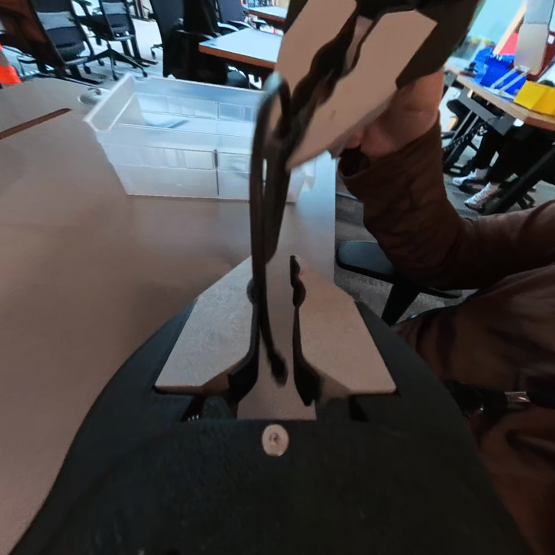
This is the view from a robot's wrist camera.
Of the surface at (219, 393) and the surface at (25, 515), the one with the larger depth is the surface at (25, 515).
The camera sees the surface at (484, 10) at a depth of 390.2 cm.
Relative to the camera, the surface at (97, 23) sits at a depth of 250.7 cm.
Measured from the camera, the surface at (493, 311) is 27.6 cm away.
